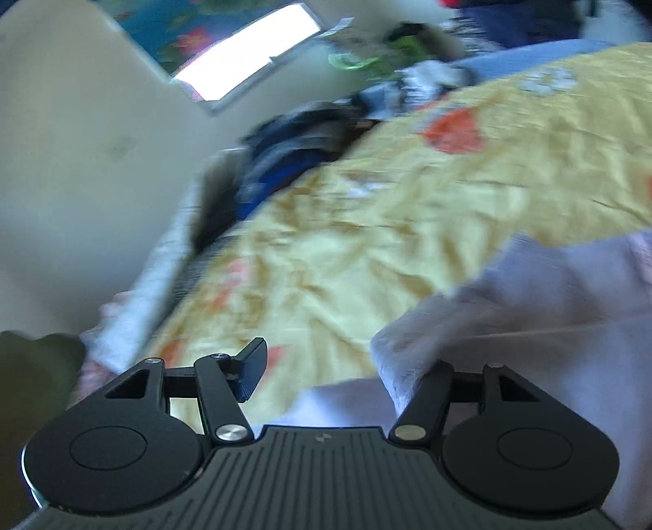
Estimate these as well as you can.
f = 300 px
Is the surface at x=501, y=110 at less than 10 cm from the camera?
no

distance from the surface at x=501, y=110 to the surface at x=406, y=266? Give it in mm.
Roughly 269 mm.

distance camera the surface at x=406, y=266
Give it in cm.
Depth: 24.0 cm.

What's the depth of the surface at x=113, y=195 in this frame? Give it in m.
I'd estimate 1.527 m.

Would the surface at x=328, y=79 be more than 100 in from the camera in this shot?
no

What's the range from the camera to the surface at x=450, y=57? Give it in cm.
I'd estimate 162.8 cm.

